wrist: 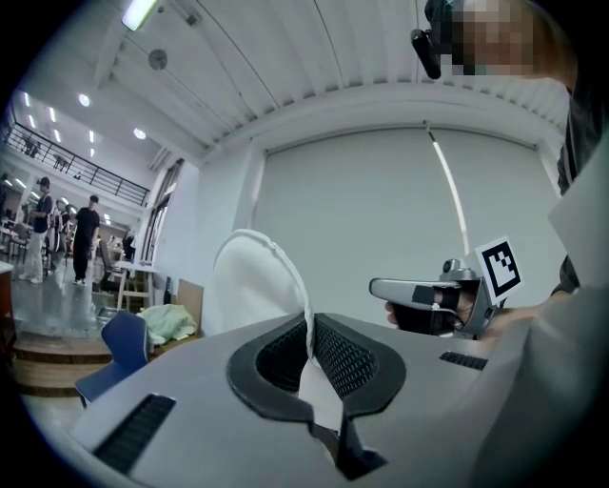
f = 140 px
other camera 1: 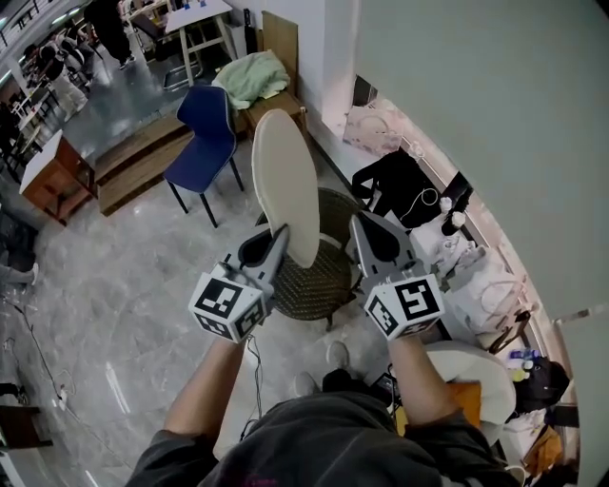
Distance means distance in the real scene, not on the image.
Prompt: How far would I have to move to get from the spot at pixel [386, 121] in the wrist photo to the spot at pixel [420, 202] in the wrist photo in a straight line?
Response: approximately 887 mm

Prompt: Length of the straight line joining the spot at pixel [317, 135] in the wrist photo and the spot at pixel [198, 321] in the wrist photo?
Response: approximately 2213 mm

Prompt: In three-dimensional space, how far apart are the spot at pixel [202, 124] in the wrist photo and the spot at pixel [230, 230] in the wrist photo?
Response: approximately 1576 mm

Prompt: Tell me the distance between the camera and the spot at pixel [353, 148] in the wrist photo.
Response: approximately 1120 mm

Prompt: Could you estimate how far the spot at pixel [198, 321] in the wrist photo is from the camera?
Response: approximately 1088 mm

